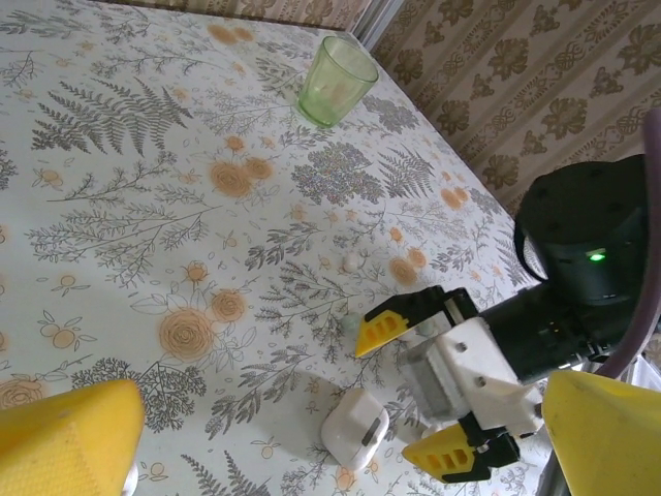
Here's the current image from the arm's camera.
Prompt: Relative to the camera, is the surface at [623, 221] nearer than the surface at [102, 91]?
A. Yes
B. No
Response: A

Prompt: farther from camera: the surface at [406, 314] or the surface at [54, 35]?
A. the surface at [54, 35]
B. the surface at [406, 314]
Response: A

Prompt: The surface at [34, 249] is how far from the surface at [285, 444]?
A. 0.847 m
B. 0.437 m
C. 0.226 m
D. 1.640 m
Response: C

